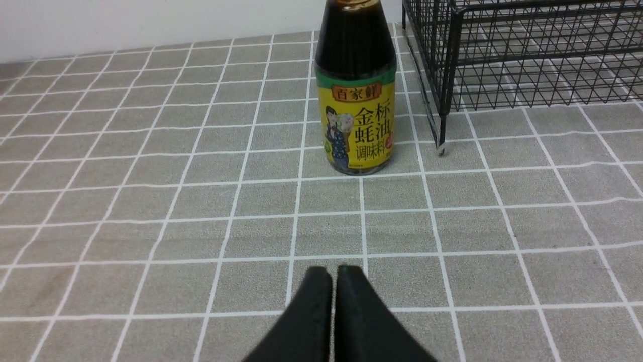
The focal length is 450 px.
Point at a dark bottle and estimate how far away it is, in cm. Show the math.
Location: (357, 100)
Edge pixels: (318, 87), (395, 87)
Apparent size = 395 − 318 = 77 px
Physical size ≈ 5.5 cm
Distance = focal length × physical size ÷ apparent size = 450 × 5.5 ÷ 77 = 32.1 cm
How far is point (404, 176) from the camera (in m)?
0.360
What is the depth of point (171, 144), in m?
0.420
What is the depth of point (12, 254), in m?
0.331
